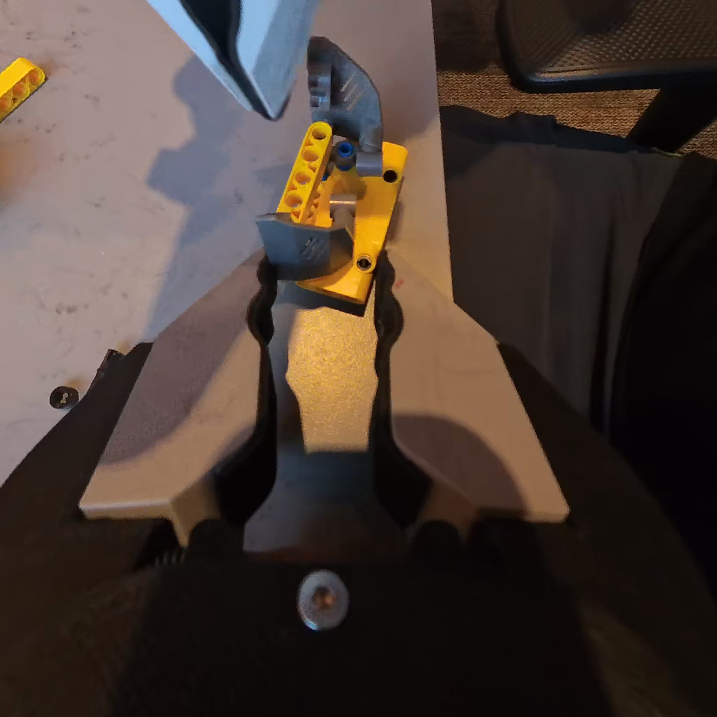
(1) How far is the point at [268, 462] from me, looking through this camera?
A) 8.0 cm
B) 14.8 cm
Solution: A
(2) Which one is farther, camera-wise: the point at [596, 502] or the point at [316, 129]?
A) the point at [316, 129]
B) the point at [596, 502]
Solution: A
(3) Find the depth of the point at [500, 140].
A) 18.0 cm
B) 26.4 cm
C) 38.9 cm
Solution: B
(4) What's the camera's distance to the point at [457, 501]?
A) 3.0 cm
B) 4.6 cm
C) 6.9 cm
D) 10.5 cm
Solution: C
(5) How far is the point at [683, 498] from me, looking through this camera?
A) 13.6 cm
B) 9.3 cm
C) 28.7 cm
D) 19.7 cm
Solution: D
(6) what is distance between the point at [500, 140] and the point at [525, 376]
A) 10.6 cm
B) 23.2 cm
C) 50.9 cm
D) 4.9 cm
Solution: B
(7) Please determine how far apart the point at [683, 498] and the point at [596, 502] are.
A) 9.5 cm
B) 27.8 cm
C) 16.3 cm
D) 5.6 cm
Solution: C
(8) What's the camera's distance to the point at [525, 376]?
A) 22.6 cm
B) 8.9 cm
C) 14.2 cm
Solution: B
